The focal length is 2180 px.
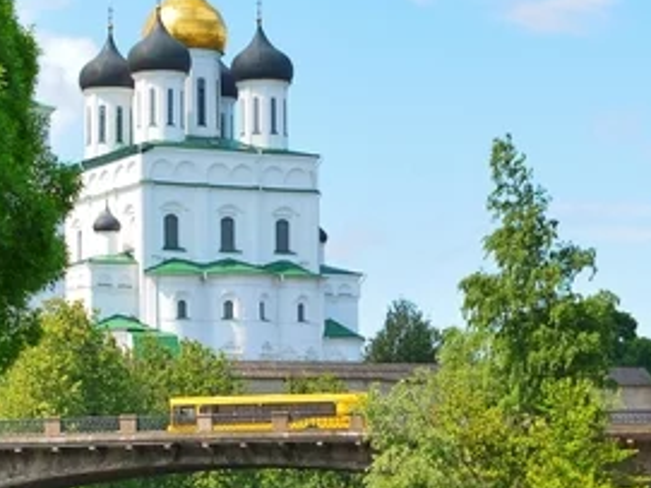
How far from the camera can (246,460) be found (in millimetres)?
72635

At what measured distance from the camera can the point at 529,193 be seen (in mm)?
69244

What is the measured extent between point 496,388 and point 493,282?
3.49 m

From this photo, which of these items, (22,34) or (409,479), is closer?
(22,34)

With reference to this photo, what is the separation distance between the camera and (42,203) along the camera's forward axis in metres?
27.2

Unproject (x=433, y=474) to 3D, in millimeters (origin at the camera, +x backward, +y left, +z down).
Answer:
(-62904, -3122, 6661)

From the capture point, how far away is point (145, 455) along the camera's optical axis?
74.8m

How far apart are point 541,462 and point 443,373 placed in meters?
4.93

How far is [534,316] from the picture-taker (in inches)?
2681

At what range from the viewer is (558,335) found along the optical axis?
221 ft

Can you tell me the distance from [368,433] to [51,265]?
4065cm

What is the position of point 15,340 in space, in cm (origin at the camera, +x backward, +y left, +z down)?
(-2880, 411, 127)

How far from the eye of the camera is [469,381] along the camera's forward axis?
66.6 metres

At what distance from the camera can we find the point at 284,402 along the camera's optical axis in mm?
77256

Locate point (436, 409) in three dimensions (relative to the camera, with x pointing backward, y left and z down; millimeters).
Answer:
(-64915, -3290, 4938)

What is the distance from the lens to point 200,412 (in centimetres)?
7638

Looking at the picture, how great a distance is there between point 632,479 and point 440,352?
7843mm

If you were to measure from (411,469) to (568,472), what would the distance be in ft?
14.9

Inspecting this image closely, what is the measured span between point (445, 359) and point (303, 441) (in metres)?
5.82
